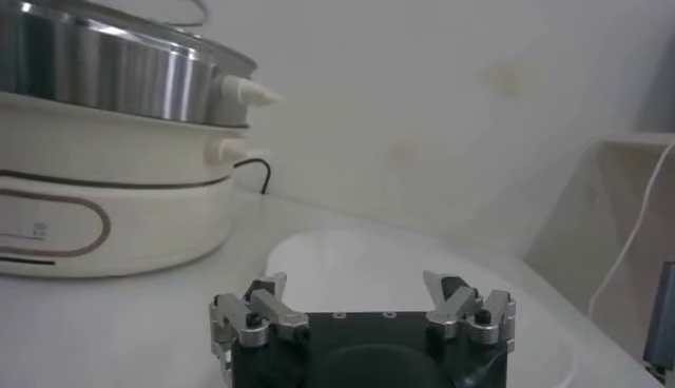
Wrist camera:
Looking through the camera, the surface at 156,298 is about twelve inches away.
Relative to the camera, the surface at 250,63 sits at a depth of fourteen inches.
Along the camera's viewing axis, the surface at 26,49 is nine inches out.
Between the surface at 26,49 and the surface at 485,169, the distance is twenty-six inches.
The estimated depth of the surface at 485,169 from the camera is twenty-six inches.
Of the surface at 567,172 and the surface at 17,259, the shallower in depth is the surface at 17,259.
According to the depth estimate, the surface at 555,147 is twenty-five inches from the camera.
